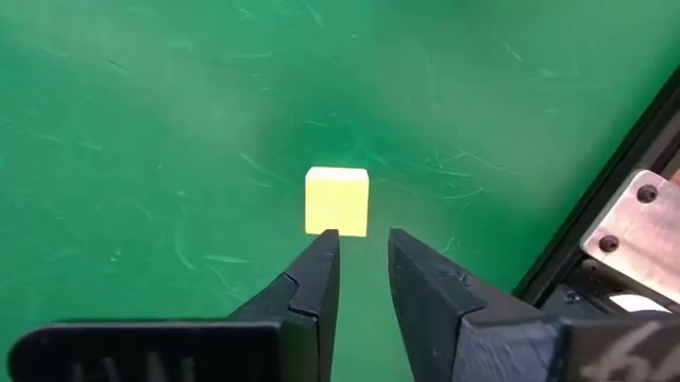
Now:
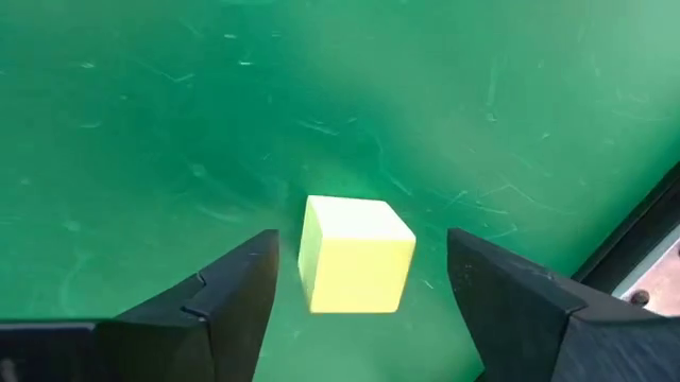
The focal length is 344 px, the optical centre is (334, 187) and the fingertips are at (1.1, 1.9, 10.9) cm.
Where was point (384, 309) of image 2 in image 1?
[357, 234]
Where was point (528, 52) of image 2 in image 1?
[453, 53]
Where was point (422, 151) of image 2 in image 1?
[387, 131]
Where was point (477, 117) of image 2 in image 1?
[424, 103]
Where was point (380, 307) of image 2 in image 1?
[354, 232]
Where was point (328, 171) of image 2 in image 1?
[323, 150]
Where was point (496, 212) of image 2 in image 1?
[460, 175]
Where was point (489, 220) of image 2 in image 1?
[455, 181]
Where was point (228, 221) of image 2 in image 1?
[265, 187]
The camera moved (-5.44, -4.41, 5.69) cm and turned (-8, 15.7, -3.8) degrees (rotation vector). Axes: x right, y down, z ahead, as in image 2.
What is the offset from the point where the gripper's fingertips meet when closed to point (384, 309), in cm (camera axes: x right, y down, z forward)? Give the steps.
Same point in image 1: (357, 234)
Lens distortion: small
Corrected for the turn = (357, 234) rotated by (8, -15.7, 3.8) degrees = (260, 184)
Shift in y = 184 - 309 = -125 px
Pixels from centre = 184 - 187 = -3 px
Depth = (focal length * move down - pixels from centre * move ahead) / shift = (344 * (-4.41) - (-3) * 5.69) / (-125) = (-1517.04 - (-17.07)) / (-125) = -1499.97 / (-125) = 12.0 cm
Right of the camera = (x - centre x) * depth / focal length = (384 - 334) * 12.0 / 344 = 1.7 cm
Down from the camera = (y - centre y) * depth / focal length = (309 - 187) * 12.0 / 344 = 4.3 cm
Offset = (right, down, depth) - fingertips = (1.7, 4.3, 12.0) - (1.1, 1.9, 10.9) = (0.6, 2.4, 1.1) cm
Would closing now pinch that exact spot? no
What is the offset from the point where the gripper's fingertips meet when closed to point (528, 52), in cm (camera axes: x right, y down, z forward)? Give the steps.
Same point in image 1: (453, 53)
Lens distortion: small
Corrected for the turn = (453, 53) rotated by (8, -15.7, 3.8) degrees = (369, 9)
Shift in x = 369 - 528 = -159 px
Pixels from centre = 369 - 334 = 35 px
Depth = (focal length * move right - pixels from centre * move ahead) / shift = (344 * (-5.44) - 35 * 5.69) / (-159) = (-1871.36 - 199.15) / (-159) = -2070.51 / (-159) = 13.0 cm
Right of the camera = (x - centre x) * depth / focal length = (528 - 334) * 13.0 / 344 = 7.3 cm
Down from the camera = (y - centre y) * depth / focal length = (52 - 187) * 13.0 / 344 = -5.1 cm
Offset = (right, down, depth) - fingertips = (7.3, -5.1, 13.0) - (1.1, 1.9, 10.9) = (6.2, -7.0, 2.1) cm
Would closing now pinch that exact spot? no
